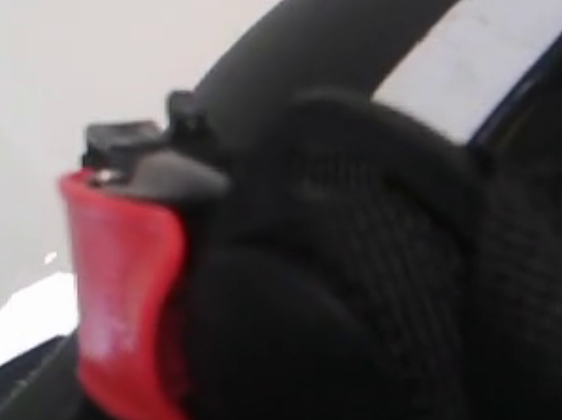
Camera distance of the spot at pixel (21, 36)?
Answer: 64.2 cm.
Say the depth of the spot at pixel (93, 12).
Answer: 65.6 cm.
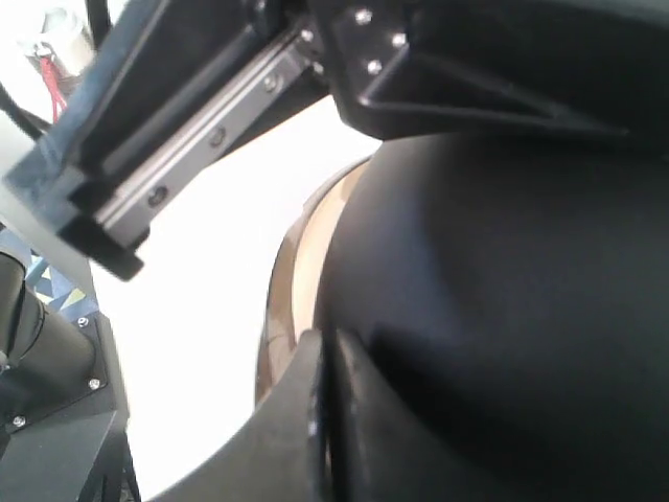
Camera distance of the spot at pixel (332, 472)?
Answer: 10.1 cm.
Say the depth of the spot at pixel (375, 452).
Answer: 7.0 cm.
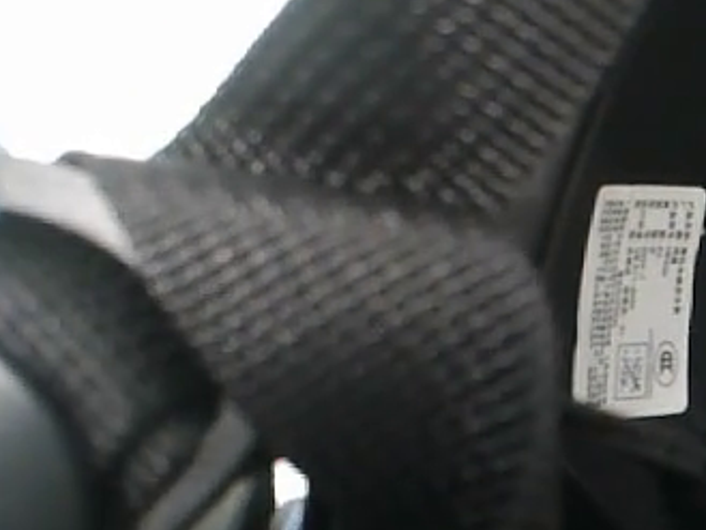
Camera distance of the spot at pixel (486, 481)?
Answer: 7.4 cm.
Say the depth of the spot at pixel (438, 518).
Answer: 7.4 cm.
